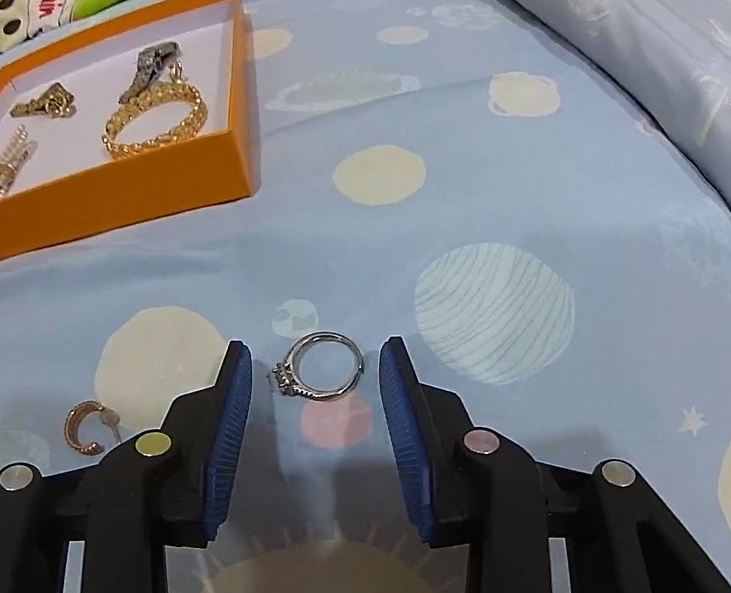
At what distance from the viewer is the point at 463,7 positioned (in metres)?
0.263

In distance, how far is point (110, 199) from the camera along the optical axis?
15.7 centimetres

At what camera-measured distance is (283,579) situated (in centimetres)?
10.0

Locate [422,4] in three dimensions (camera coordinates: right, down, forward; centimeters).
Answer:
(4.3, -19.5, 26.9)

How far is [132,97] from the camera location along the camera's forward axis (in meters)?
0.223

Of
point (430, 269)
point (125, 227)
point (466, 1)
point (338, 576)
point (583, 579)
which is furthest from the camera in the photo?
point (466, 1)

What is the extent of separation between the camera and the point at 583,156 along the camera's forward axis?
171mm

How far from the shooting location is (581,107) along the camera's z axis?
188mm

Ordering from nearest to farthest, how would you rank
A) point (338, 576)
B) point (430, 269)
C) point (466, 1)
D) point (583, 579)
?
point (583, 579)
point (338, 576)
point (430, 269)
point (466, 1)

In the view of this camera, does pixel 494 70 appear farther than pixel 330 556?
Yes

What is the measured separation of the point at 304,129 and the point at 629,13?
0.177 metres

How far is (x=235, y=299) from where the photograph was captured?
14.7 centimetres

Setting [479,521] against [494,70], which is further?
[494,70]

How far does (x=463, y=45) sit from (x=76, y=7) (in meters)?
0.422

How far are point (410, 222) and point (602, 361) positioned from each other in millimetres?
79

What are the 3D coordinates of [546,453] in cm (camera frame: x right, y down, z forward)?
(4.8, 4.2, 11.2)

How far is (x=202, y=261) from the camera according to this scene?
0.514 ft

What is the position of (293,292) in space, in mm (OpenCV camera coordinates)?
(-23, -1, 147)

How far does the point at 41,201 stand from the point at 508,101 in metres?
0.207

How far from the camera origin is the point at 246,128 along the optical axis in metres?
0.185

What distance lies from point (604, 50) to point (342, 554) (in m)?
0.240

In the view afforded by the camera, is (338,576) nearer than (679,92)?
Yes

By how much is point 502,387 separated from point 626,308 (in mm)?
50
